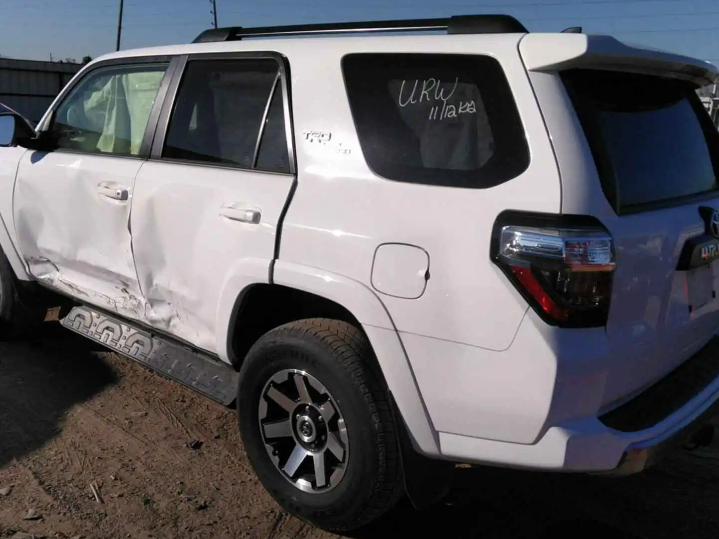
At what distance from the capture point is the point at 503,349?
2.42 m

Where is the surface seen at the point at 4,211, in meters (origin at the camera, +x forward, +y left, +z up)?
(4.70, 2.26, 0.37)

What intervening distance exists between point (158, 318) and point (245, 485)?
0.96m

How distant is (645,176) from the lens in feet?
9.07

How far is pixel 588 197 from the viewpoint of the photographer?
2.39m

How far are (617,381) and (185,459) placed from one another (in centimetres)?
221

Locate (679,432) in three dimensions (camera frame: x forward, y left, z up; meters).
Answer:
(2.71, -1.17, -0.60)

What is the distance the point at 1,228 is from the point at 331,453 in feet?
9.84

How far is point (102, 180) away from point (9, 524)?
178cm

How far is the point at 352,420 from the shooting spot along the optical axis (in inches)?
110

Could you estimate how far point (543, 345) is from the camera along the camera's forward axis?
7.72ft

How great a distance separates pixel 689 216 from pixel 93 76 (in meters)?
3.38

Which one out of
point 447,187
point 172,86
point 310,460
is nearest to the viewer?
point 447,187

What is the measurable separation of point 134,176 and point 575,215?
91.1 inches

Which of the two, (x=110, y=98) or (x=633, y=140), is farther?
(x=110, y=98)

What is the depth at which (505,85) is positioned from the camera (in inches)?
101

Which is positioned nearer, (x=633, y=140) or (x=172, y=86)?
(x=633, y=140)

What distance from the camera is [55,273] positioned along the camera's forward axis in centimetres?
448

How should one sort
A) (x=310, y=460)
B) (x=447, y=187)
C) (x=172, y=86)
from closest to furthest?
(x=447, y=187) < (x=310, y=460) < (x=172, y=86)

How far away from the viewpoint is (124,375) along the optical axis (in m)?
4.75

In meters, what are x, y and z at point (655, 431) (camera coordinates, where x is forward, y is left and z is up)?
(2.60, -1.04, -0.57)

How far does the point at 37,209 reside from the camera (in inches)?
175

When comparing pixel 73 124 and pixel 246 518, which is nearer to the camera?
pixel 246 518
